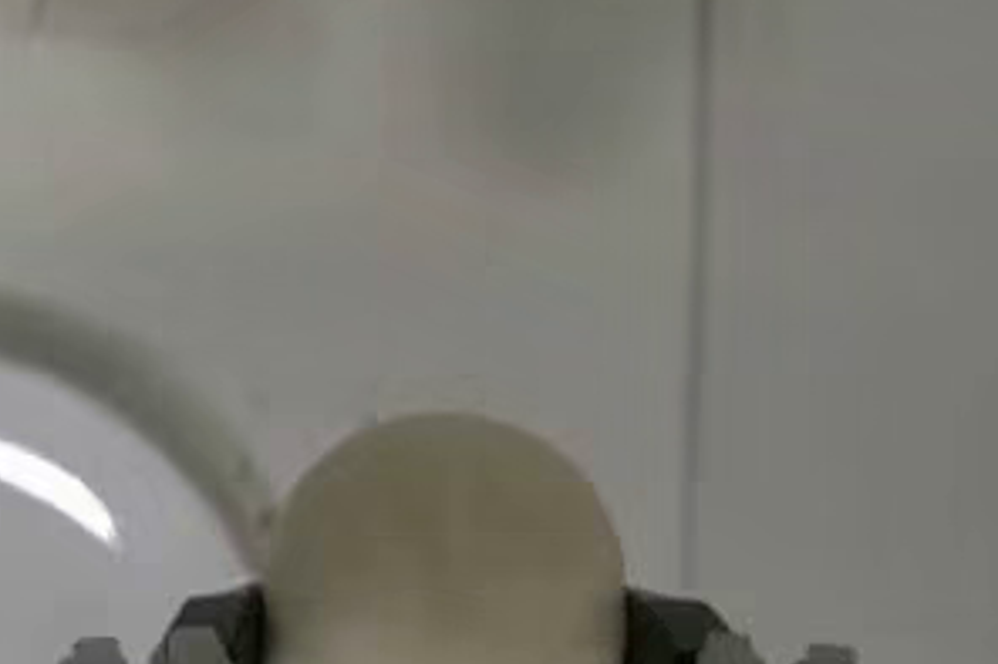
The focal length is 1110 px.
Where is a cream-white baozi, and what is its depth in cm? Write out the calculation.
Position in the image: (443, 557)
Edges: (268, 564), (622, 564)
Span in pixels = 622 - 268 = 354 px
Real span ~ 7.0 cm
Distance = focal length * real span / span in pixels = 1110 * 7.0 / 354 = 21.9 cm
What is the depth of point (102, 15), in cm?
44.3
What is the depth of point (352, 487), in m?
0.220
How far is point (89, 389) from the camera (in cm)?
43.3
